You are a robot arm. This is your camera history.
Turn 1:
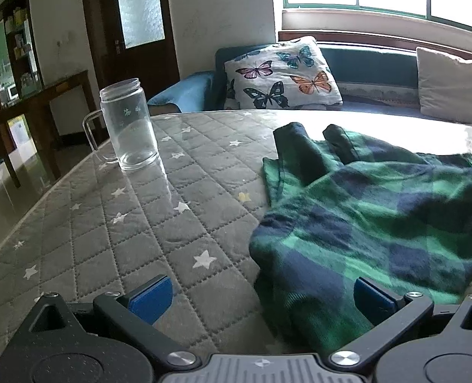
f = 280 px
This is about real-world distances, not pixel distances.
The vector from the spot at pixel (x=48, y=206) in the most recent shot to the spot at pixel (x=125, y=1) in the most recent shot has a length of 261.1 centimetres.
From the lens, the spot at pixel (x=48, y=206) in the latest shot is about 41.4 centimetres away.
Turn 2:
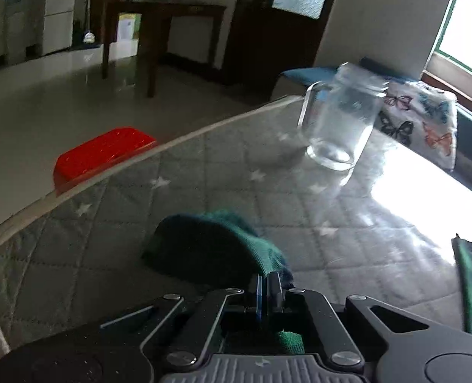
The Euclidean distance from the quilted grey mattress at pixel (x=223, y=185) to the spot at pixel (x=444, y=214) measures 36.1 centimetres.
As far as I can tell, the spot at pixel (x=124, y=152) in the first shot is 45.4 centimetres from the camera.
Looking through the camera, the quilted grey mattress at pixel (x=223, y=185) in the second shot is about 32.4 centimetres away.
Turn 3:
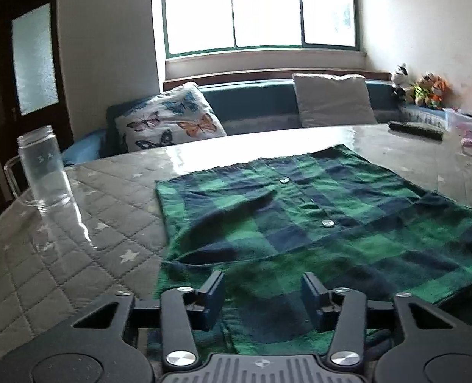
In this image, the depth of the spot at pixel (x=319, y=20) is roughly 252.5 centimetres.
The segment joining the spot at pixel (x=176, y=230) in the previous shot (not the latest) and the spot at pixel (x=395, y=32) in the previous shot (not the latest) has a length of 204.6 centimetres.
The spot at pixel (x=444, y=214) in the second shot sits 37.3 centimetres from the camera.
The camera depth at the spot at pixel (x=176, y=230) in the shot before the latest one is 21.7 centimetres.
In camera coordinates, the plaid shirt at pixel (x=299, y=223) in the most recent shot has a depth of 32.5 centimetres.
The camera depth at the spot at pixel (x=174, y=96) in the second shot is 229.6 centimetres.
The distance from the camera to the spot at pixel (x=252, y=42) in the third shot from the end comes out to 184.7 centimetres.
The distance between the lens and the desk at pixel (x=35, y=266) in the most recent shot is 29.4 centimetres.
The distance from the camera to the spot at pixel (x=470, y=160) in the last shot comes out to 46.4 centimetres.
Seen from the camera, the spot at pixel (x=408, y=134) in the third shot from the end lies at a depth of 46.2 centimetres.
